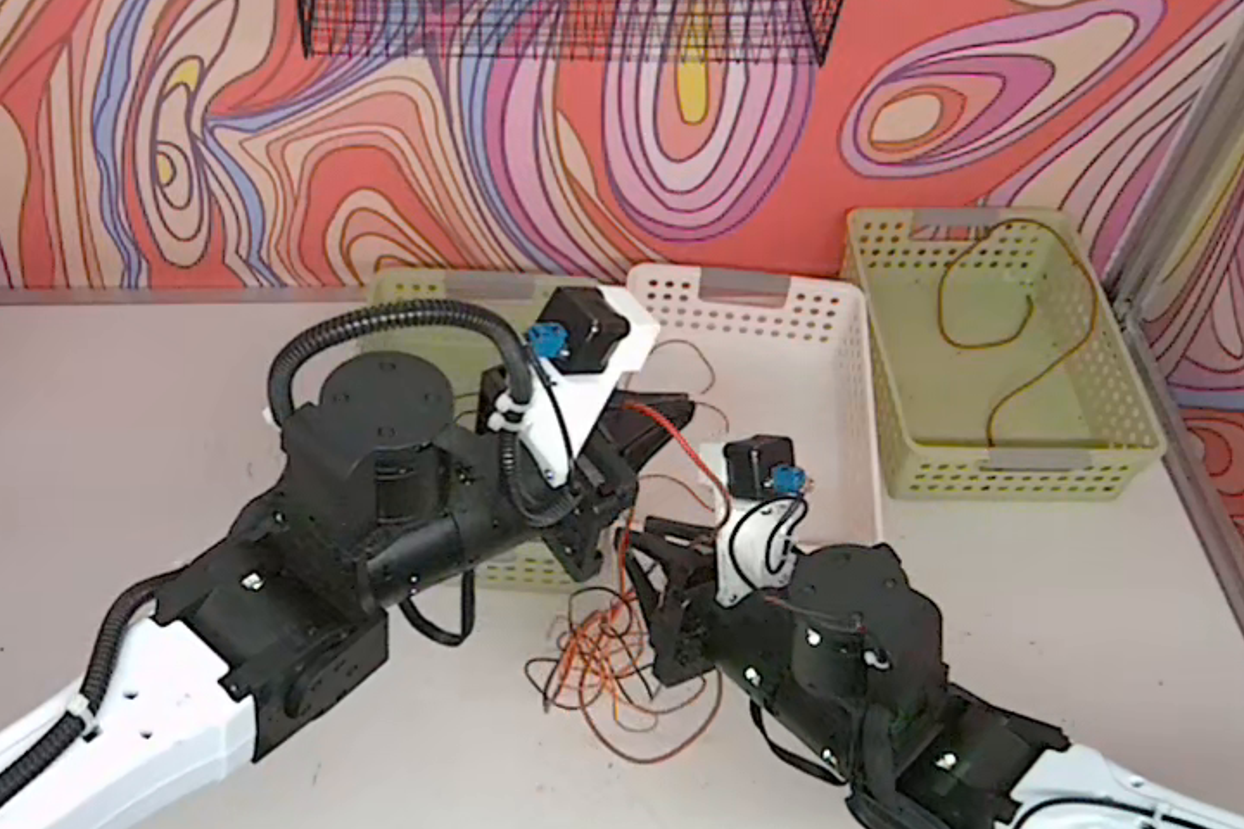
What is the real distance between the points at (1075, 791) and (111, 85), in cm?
91.6
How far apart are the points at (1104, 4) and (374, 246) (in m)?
0.68
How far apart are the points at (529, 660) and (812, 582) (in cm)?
31.6
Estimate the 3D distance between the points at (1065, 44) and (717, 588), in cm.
68.3
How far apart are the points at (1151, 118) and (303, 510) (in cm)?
97.2
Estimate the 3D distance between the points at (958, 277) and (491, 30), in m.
0.53
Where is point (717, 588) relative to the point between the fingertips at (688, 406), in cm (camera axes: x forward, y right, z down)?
3.4, 2.2, 10.0
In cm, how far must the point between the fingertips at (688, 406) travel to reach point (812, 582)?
11.3
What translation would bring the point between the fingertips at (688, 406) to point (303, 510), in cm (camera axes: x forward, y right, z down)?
-12.0, -18.8, 4.6
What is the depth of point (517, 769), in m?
0.92
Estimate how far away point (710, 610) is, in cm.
71.0
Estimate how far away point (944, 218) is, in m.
1.23
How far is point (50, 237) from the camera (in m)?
1.22
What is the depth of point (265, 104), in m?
1.12
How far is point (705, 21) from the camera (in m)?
1.07
